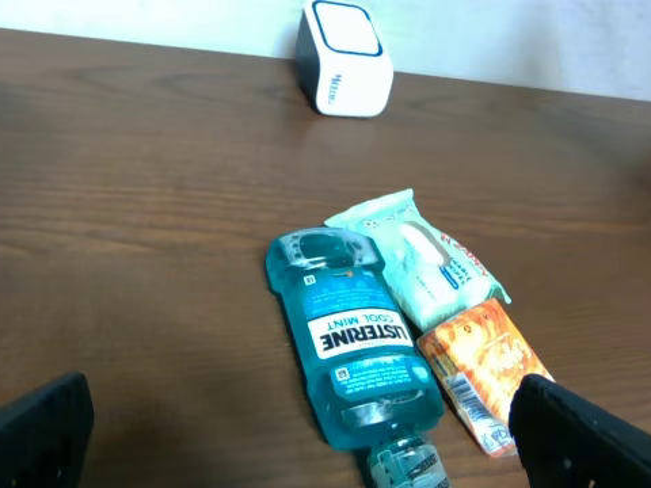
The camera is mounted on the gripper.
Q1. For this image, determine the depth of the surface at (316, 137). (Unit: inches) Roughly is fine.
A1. 18 inches

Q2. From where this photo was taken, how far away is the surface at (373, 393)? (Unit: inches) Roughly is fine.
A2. 8 inches

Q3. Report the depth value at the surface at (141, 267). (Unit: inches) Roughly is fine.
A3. 11 inches

